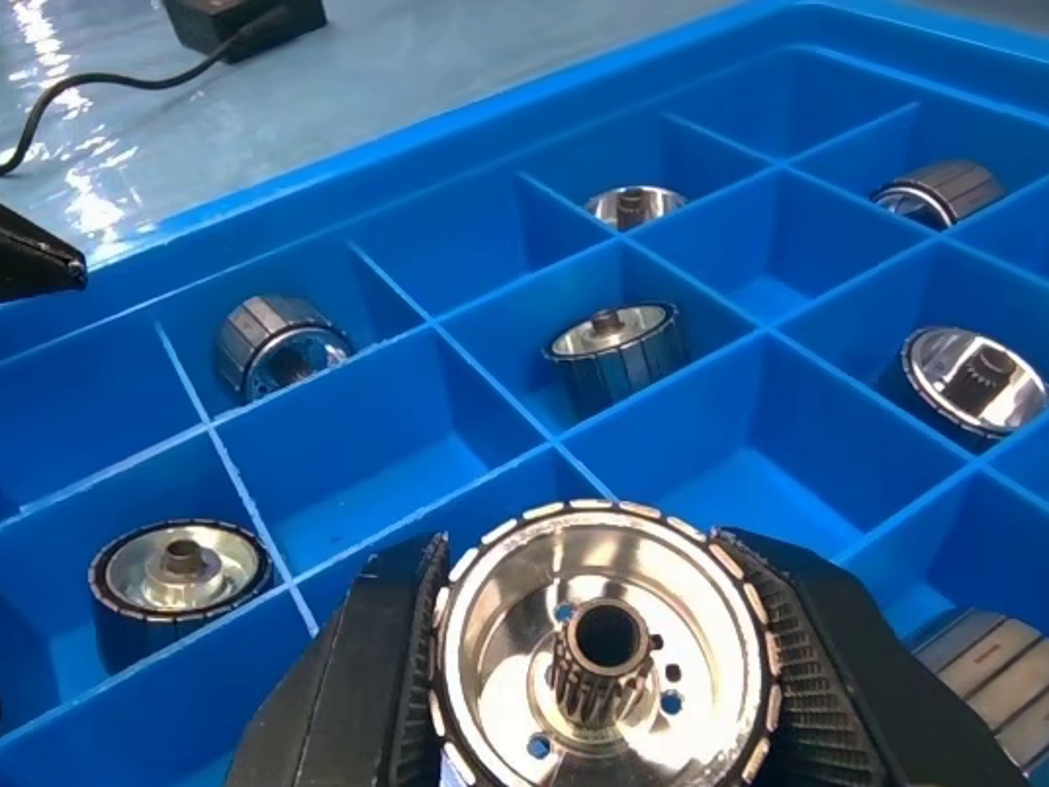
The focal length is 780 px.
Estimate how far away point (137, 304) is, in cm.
18.9
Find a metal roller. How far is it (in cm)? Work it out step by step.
Location: (609, 695)
Opposite edges: (437, 672), (774, 679)
Apparent size = sqrt((774 - 437)**2 + (679 - 672)**2) = 337 px
Real size ~ 3.3 cm
Distance from the camera = focal length * real size / apparent size = 780 * 3.3 / 337 = 7.6 cm
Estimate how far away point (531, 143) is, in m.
0.222
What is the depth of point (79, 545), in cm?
16.5
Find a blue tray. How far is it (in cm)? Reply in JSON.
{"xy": [797, 312], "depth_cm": 17.1}
